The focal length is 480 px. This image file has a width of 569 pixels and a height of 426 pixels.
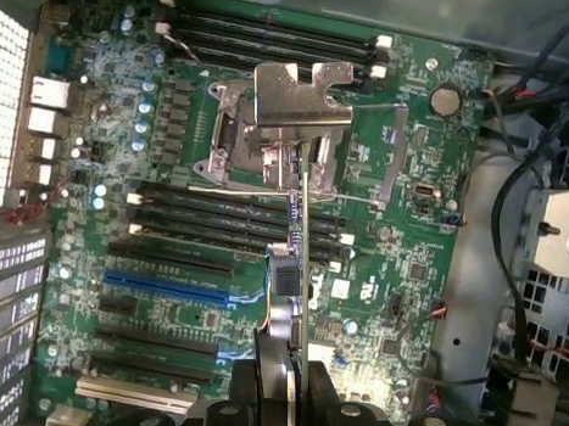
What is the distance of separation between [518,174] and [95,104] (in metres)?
0.281

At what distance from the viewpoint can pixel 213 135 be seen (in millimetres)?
329

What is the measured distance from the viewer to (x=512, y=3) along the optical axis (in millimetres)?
278

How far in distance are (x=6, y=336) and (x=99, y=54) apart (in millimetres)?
199

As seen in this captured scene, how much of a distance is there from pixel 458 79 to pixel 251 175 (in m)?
0.159

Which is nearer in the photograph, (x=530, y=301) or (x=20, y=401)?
(x=20, y=401)

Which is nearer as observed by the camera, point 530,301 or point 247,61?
point 247,61

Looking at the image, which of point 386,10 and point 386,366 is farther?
point 386,366

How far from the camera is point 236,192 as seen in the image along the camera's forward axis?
1.083 feet

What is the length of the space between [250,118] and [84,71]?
12.1 cm

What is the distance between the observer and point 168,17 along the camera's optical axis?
0.320 meters

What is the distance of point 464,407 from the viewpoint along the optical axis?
1.196 feet

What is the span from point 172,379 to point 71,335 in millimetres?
81

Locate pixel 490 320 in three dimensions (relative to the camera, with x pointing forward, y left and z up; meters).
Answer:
(0.372, -0.155, -0.082)

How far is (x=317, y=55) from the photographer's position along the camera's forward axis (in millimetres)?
337

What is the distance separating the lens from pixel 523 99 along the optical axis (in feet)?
1.136

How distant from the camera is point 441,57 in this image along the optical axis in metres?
0.346

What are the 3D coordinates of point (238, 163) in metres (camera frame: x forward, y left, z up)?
(0.335, 0.033, 0.034)

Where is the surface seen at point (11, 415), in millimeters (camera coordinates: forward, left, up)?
(309, 188, -140)

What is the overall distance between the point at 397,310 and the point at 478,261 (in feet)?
0.239

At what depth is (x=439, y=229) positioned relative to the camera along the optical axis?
1.153ft
